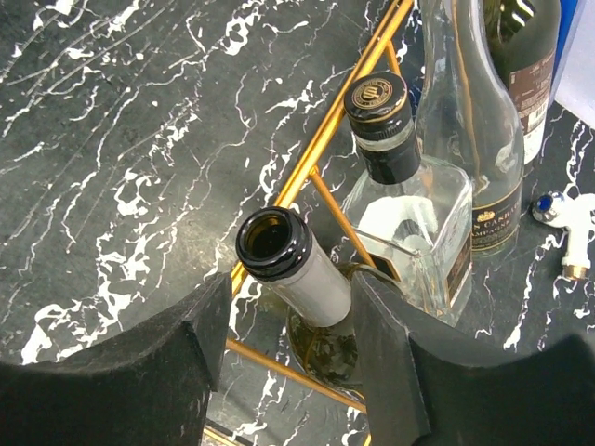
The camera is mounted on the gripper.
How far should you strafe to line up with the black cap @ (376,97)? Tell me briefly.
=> 3.8 cm right, more or less.
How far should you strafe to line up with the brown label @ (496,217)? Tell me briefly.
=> 16.9 cm right, more or less.
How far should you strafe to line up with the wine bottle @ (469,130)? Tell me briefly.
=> 12.0 cm right, more or less.
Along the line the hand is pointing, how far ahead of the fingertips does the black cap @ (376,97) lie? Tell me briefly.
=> 7.8 cm in the pointing direction.
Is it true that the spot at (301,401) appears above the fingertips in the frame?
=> No.
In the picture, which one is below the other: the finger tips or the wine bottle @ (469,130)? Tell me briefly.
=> The finger tips appear below the wine bottle @ (469,130) in the picture.
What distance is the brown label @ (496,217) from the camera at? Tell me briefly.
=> The camera is 33.1 cm from the brown label @ (496,217).
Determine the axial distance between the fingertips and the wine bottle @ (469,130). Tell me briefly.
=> The wine bottle @ (469,130) is 14.0 cm ahead.
